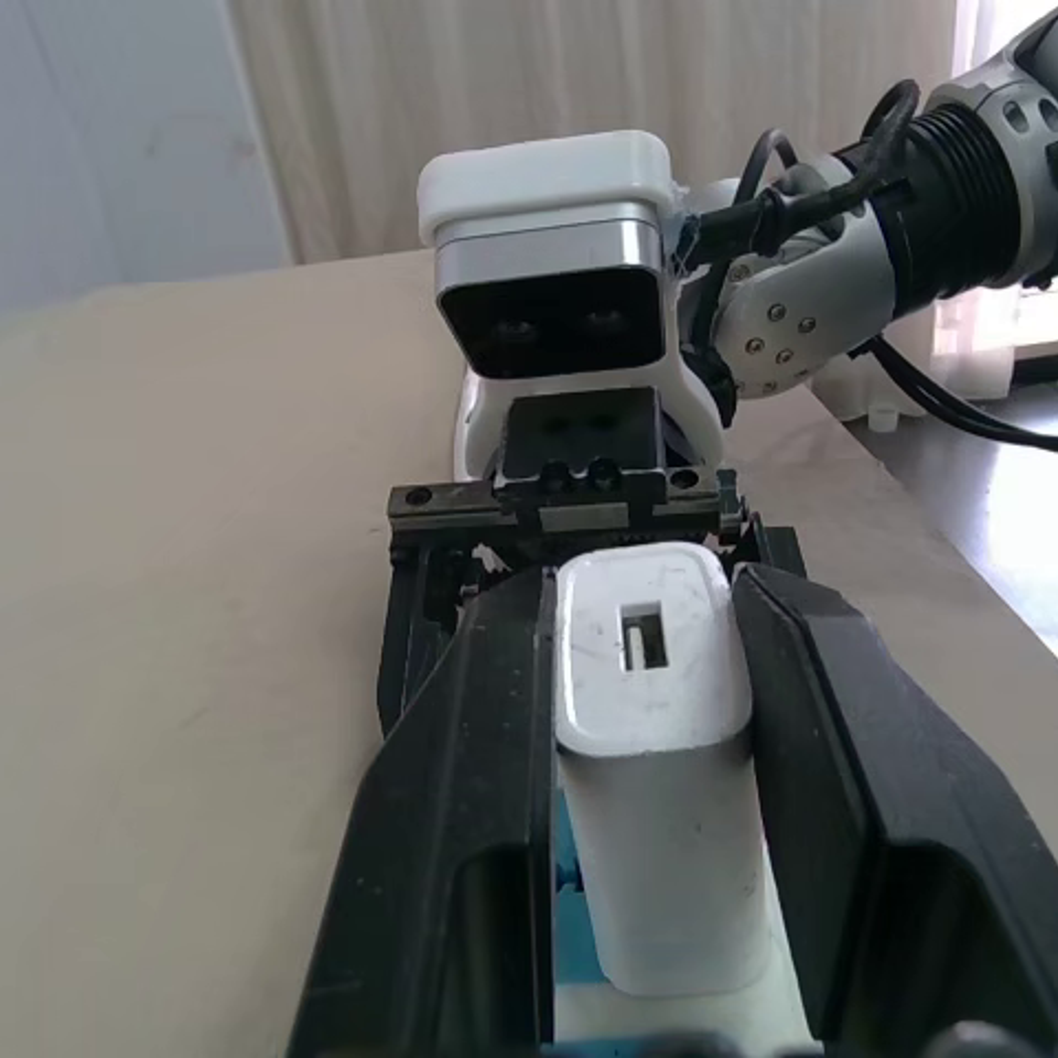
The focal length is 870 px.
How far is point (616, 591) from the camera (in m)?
0.105
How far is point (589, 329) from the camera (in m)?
0.169
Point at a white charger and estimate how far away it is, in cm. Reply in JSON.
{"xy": [653, 730], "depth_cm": 8.7}
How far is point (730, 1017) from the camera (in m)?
0.106
